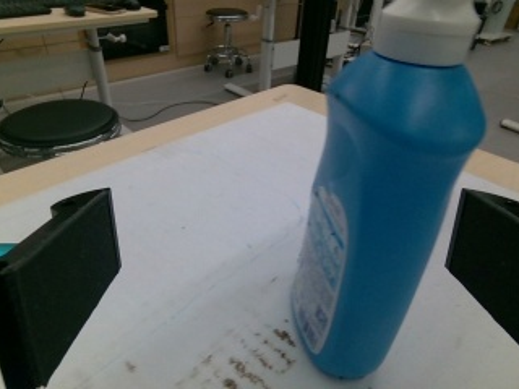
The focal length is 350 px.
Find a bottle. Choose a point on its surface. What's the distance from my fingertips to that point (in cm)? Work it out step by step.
Where the fingertips would meet: pixel (281, 217), depth ≈ 11.4 cm
Bottle: pixel (385, 201), depth ≈ 13.4 cm
Ahead = object depth - fingertip depth = 13.4 - 11.4 = 2.0 cm
Right of the fingertips ≈ 4.1 cm
Down from the fingertips ≈ -0.5 cm
Distance = sqrt(ahead^2 + right^2 + down^2) = sqrt(2.0^2 + 4.1^2 + (-0.5)^2) = 4.6 cm
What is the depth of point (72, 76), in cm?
162.1
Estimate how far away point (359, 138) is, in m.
0.134
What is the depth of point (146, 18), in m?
1.291
